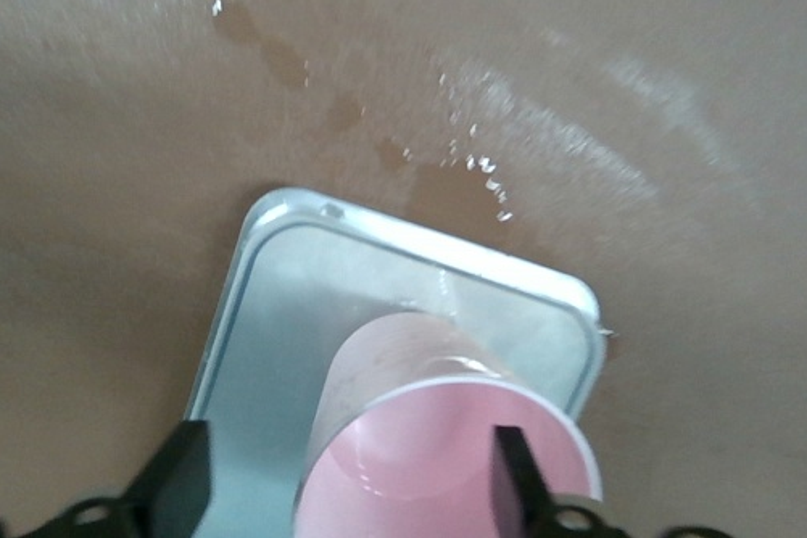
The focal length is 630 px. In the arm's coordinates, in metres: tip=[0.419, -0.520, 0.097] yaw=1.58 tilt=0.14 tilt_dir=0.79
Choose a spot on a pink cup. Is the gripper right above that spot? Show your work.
Pink cup: pixel (417, 529)
Going straight down, the gripper lands at: (342, 337)
Offset right in the picture ≈ 0.022 m
Offset up in the picture ≈ -0.036 m
Picture right, in the arm's axes = (cos(yaw), sin(yaw)) = (cos(1.58), sin(1.58)) = (-0.009, 1.000)
Picture up, in the arm's axes = (-sin(yaw), cos(yaw)) = (-1.000, -0.009)
Move = offset right × picture right + offset up × picture up = 0.022 × (-0.009, 1.000) + (-0.036) × (-1.000, -0.009) = (0.036, 0.022) m
Goal = tip + move = (0.419, -0.520) + (0.036, 0.022) = (0.455, -0.498) m
Length of the move = √(0.036² + 0.022²) = 0.042 m
Lined up (within 0.02 m)? 0.042 ≥ 0.02, so no
